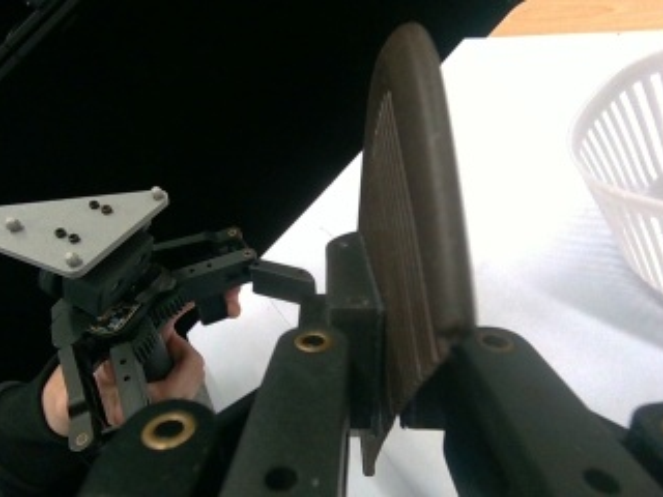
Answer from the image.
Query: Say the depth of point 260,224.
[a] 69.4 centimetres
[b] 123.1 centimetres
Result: b
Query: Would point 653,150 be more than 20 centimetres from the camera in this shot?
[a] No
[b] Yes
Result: b
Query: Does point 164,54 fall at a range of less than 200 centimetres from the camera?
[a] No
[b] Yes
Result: b
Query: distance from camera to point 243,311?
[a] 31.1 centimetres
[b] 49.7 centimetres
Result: b
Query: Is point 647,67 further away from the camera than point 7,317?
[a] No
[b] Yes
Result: a
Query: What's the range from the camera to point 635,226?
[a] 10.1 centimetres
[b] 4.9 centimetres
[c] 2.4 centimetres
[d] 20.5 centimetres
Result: d
